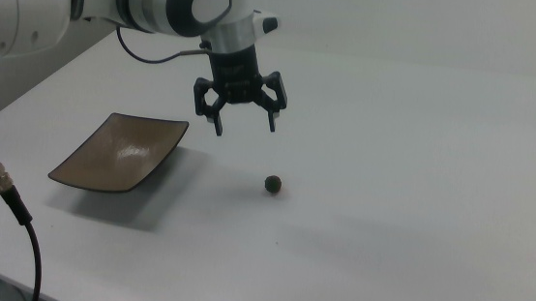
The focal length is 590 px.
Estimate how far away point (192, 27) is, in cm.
78.8
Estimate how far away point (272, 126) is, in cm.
98.6
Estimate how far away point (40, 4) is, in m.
0.589
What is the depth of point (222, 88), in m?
0.954
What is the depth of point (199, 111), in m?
0.975
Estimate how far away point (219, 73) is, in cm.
91.6
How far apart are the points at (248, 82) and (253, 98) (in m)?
0.027
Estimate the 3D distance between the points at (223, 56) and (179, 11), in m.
0.150
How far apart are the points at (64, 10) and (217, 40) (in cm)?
28.6
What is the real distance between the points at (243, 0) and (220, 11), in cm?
7.0
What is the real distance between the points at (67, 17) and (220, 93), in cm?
36.0
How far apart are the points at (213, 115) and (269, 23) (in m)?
0.184
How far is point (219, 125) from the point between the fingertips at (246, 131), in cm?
4.7
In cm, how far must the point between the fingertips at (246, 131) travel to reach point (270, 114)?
6.1
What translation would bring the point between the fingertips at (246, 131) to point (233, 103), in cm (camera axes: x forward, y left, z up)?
-3.8, 1.7, 4.9
